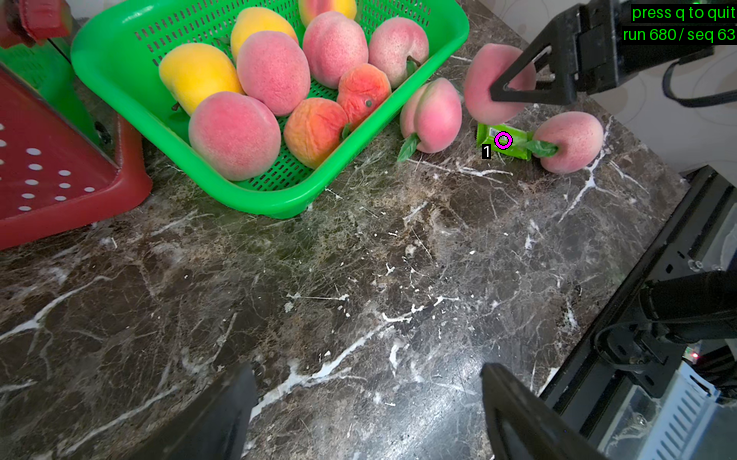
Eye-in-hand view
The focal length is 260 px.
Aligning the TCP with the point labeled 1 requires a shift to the right.
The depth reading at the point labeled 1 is 0.368 metres.
